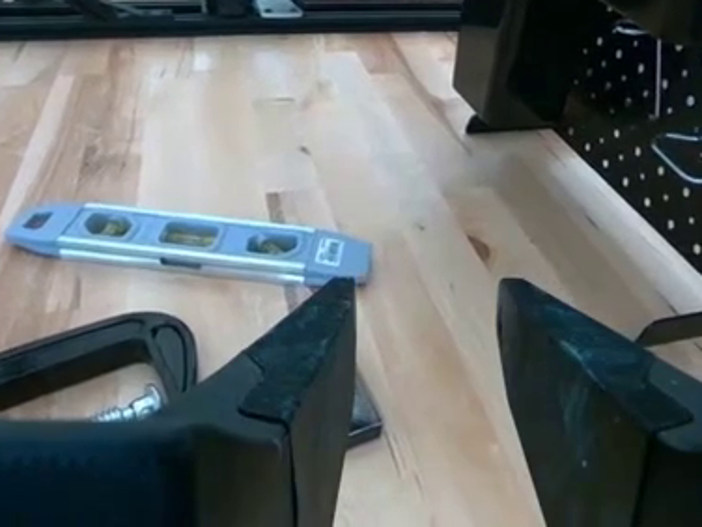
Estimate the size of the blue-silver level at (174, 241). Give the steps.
True span ≈ 22.7 cm
Opposite edges: (13, 223), (371, 263)
Span in pixels = √((371 − 13)² + (263 − 223)²) = 360 px
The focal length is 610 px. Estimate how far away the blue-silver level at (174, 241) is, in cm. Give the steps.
Depth = focal length × true span ÷ span in pixels = 610 × 22.7 ÷ 360 = 38.5 cm
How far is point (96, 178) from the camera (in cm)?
44.6
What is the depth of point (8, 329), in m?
0.323
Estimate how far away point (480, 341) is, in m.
0.341
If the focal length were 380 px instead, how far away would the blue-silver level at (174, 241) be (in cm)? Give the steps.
Depth = focal length × true span ÷ span in pixels = 380 × 22.7 ÷ 360 = 24.0 cm
